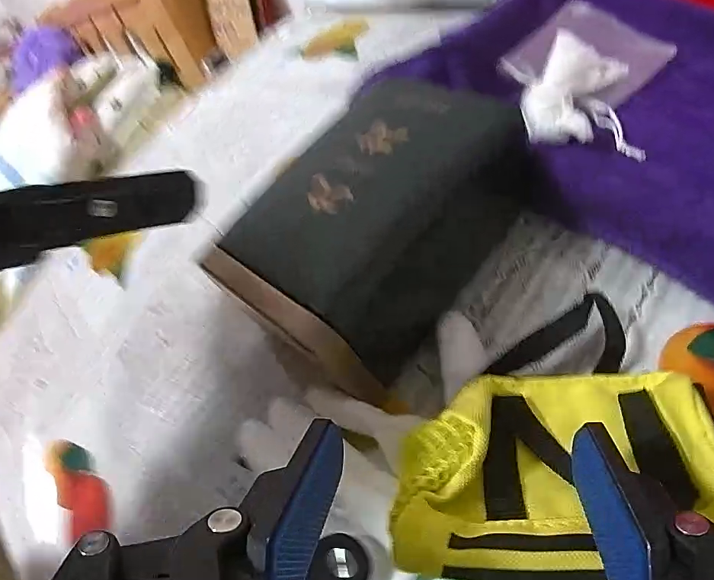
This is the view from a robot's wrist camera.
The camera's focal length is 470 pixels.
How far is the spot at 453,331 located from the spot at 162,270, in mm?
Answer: around 192 millimeters
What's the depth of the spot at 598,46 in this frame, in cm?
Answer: around 24.8 centimeters
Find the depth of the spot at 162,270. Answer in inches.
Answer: around 11.0 inches
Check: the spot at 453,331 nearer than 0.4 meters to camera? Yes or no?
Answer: yes
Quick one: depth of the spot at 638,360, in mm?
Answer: around 157 millimeters
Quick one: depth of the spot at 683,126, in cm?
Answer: around 20.2 centimeters
